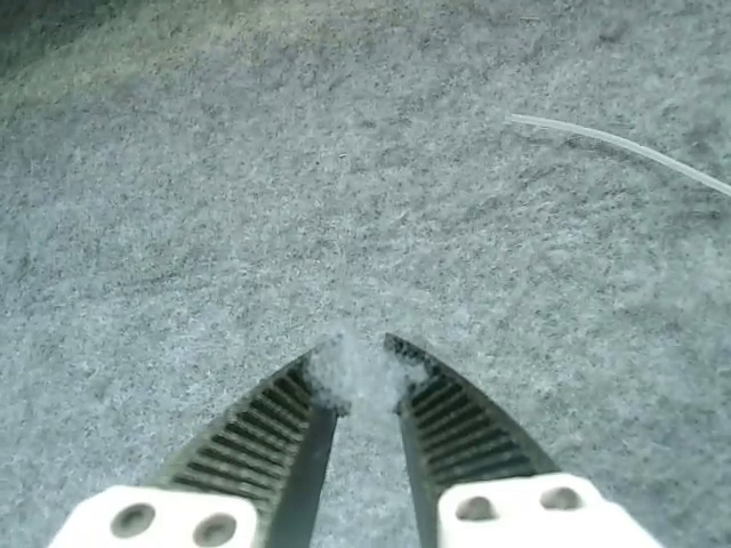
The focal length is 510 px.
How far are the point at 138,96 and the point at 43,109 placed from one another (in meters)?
0.065

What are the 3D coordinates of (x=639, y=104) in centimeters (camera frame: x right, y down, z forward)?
(10.7, -6.7, 20.2)

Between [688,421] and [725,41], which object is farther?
[725,41]

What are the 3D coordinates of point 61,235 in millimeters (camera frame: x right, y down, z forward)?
(-156, -21, 266)

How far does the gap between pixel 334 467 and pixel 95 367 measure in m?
0.124

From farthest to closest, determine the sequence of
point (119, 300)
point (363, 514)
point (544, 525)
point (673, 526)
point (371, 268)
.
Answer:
point (119, 300) > point (371, 268) > point (363, 514) > point (673, 526) > point (544, 525)

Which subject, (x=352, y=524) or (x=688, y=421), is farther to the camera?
(x=352, y=524)

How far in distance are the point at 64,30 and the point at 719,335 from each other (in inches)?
14.47

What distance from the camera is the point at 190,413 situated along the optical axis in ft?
0.721

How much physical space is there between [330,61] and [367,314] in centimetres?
12.6

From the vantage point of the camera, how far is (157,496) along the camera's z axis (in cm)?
7.7

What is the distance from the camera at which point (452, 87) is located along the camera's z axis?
0.226 metres

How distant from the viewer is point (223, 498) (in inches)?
3.05

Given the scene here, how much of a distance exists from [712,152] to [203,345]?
21.5 cm

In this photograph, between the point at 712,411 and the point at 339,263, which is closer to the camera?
the point at 712,411

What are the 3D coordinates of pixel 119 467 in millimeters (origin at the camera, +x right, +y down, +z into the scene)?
(-106, 82, 222)

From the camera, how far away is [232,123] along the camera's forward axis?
10.02 inches

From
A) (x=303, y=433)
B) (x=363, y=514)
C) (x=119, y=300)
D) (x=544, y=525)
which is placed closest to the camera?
(x=544, y=525)

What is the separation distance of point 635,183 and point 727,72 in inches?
2.21

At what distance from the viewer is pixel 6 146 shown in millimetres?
295

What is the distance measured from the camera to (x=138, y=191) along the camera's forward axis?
0.260 metres

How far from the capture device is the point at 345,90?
24.1 cm

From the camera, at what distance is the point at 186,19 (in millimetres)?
282
